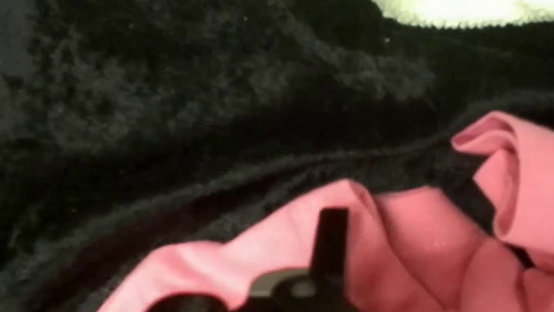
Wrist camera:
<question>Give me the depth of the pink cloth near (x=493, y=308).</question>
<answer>around 6.5 inches</answer>
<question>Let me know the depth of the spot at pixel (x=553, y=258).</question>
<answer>around 6.6 inches</answer>
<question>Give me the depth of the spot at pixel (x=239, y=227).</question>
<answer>around 8.0 inches</answer>
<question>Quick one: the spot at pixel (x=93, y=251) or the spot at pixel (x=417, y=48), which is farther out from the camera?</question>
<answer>the spot at pixel (x=93, y=251)</answer>
